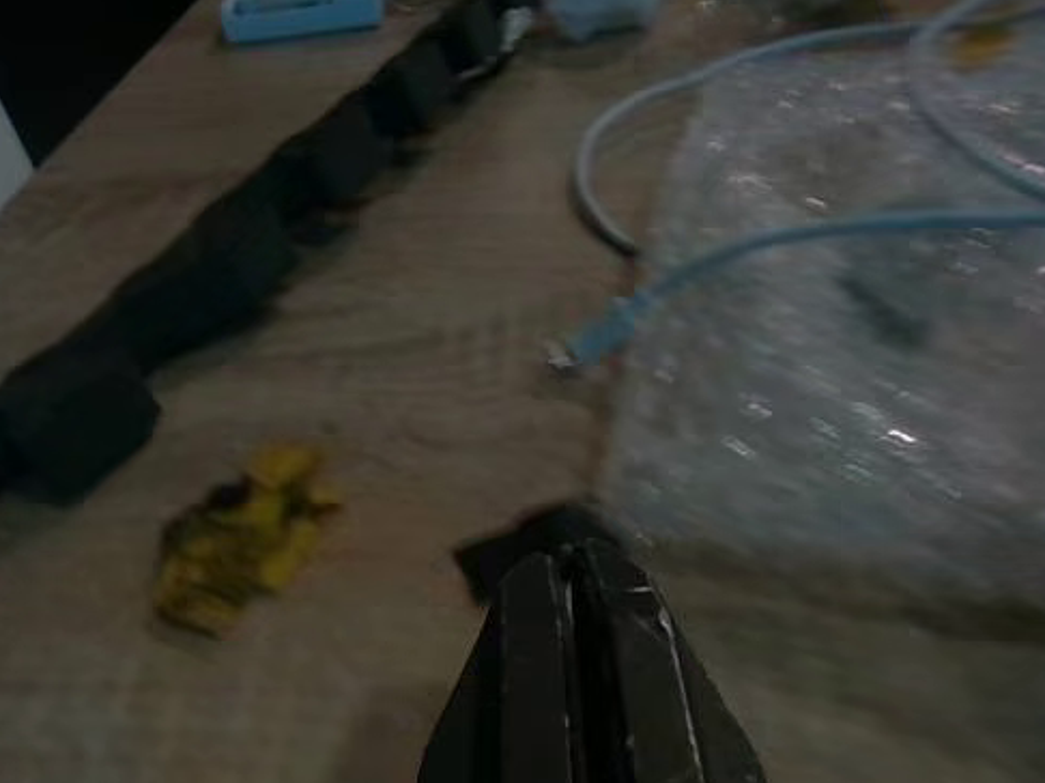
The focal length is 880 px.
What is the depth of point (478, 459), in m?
0.193
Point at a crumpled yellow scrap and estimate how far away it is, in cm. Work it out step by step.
Location: (241, 543)
Edges: (154, 612), (323, 478)
Size in pixels = √((323 − 154)² + (612 − 478)²) = 216 px
Actual size ≈ 4.5 cm
Depth = focal length × actual size ÷ size in pixels = 880 × 4.5 ÷ 216 = 18.3 cm
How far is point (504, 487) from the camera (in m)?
0.185
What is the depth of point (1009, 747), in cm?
13.1
